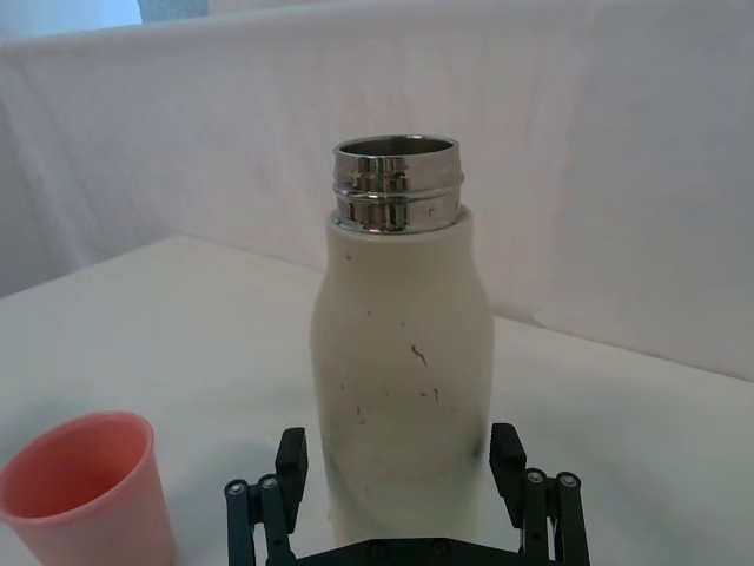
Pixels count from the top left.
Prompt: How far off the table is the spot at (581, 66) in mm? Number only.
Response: 239

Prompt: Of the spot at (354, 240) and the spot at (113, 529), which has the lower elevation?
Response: spot at (113, 529)

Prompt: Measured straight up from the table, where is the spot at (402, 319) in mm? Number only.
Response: 180

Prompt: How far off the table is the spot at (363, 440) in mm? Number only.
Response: 136

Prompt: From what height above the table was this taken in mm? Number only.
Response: 249

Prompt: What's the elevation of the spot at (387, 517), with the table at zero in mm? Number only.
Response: 102

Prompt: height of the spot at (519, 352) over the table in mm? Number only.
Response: 0

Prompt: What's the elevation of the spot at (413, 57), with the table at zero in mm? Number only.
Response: 250

